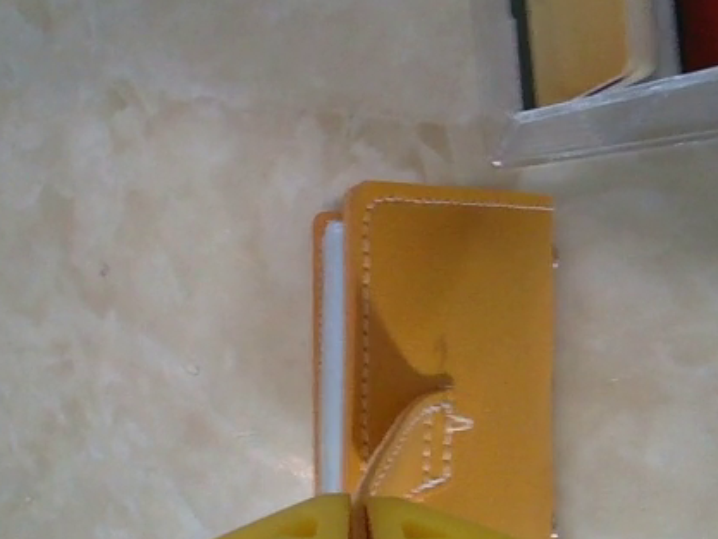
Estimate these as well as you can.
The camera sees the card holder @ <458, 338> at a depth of 134 mm.
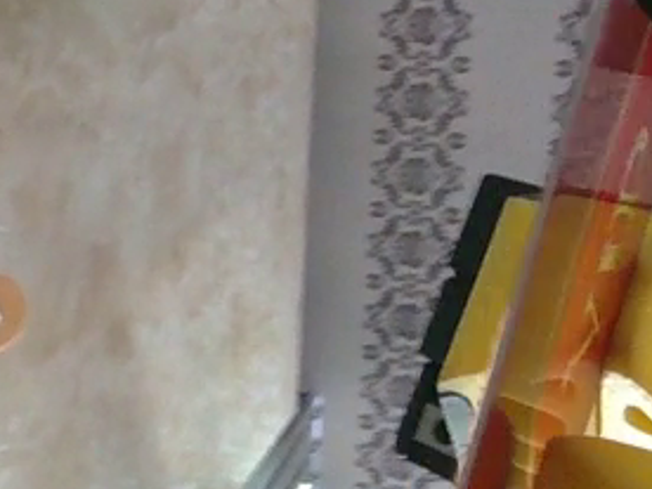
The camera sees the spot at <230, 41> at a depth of 497 mm.
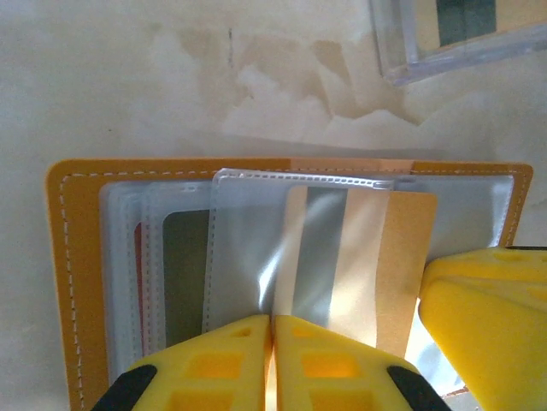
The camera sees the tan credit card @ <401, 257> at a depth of 107 mm.
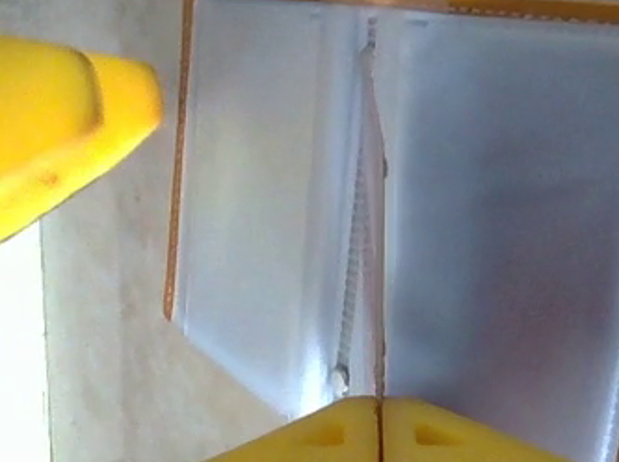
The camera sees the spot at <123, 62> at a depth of 171 mm.
